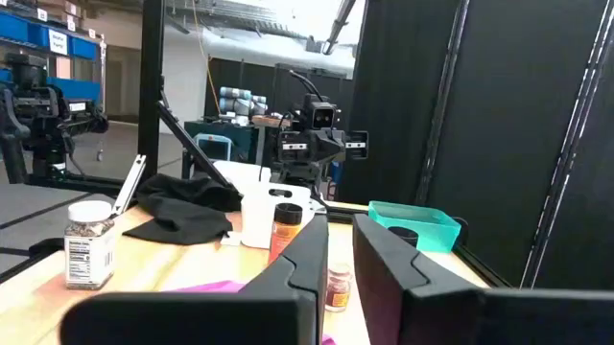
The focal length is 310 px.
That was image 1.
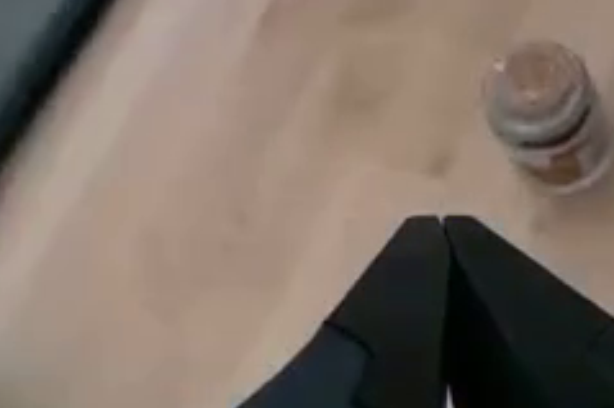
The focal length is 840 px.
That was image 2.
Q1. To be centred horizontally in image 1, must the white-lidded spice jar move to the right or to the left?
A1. right

